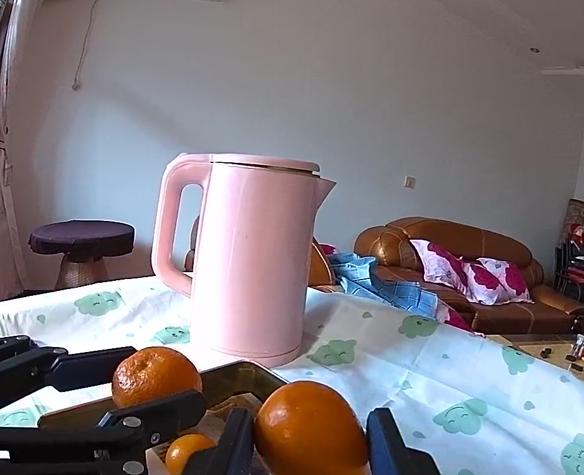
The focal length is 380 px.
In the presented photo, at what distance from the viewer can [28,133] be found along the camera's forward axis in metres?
1.979

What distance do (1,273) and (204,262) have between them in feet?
6.925

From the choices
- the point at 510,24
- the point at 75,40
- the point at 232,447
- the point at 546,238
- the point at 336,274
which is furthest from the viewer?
the point at 546,238

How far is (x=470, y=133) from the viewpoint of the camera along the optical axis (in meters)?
3.084

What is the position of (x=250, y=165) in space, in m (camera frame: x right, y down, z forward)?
(-0.041, -0.074, 0.383)

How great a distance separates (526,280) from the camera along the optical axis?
299.5cm

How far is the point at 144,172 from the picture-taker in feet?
7.580

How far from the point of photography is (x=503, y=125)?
3.200 metres

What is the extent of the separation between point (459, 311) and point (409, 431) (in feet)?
6.599

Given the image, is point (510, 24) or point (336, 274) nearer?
point (336, 274)

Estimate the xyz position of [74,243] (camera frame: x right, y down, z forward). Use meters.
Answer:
(-1.096, -0.022, 1.721)

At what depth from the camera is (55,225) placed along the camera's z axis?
1.944 metres

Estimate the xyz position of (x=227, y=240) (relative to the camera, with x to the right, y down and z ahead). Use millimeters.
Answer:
(-67, 2, 398)

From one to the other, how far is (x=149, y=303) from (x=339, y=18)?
107.72 inches

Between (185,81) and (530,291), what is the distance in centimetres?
323.0

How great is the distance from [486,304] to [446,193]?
3.612 ft

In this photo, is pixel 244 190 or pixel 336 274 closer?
pixel 244 190

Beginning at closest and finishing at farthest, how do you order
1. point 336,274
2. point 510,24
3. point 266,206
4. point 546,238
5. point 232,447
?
point 232,447 < point 266,206 < point 336,274 < point 510,24 < point 546,238

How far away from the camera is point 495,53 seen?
3.030m

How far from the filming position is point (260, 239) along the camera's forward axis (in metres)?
0.391

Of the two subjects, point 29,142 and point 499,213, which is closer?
point 29,142

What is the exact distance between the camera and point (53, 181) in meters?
2.100

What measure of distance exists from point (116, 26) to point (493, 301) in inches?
124.63
